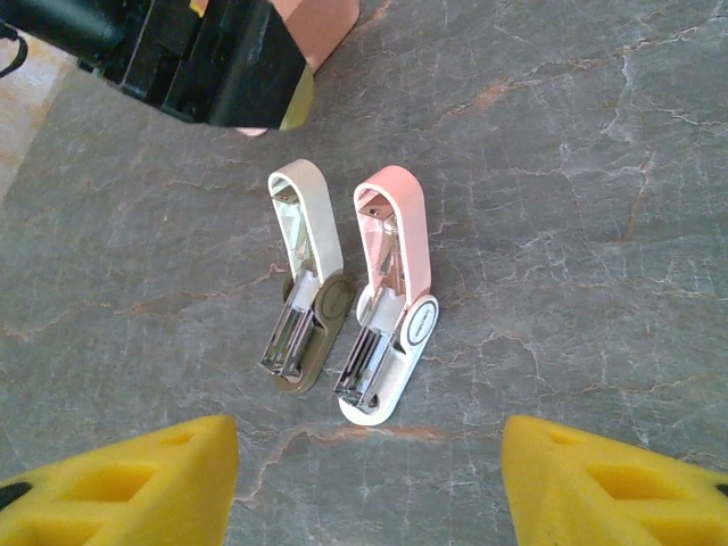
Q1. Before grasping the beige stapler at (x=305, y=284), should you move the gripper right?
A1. no

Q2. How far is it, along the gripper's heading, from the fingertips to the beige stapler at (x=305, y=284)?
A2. around 4.9 in

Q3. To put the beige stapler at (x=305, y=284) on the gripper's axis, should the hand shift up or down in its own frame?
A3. down

